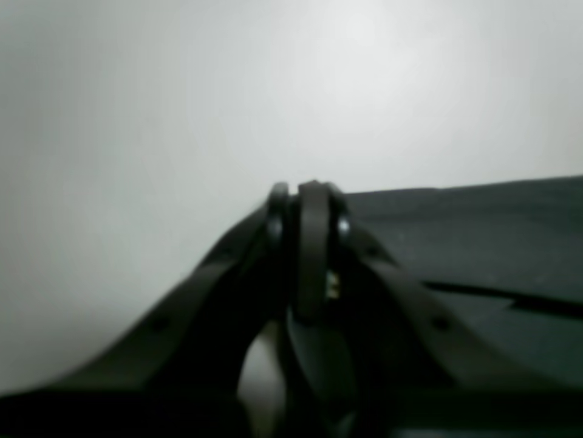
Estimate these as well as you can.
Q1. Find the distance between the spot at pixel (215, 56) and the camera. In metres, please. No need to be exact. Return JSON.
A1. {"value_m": 0.12}

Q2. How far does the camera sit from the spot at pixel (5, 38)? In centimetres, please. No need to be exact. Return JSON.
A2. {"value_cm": 12}

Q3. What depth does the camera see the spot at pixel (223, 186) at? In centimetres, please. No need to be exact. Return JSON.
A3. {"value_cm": 13}

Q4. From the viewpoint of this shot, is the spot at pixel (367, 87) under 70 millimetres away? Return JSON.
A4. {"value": false}

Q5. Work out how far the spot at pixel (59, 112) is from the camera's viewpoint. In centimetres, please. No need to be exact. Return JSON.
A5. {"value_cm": 13}

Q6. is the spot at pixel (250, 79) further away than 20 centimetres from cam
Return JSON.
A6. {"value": false}

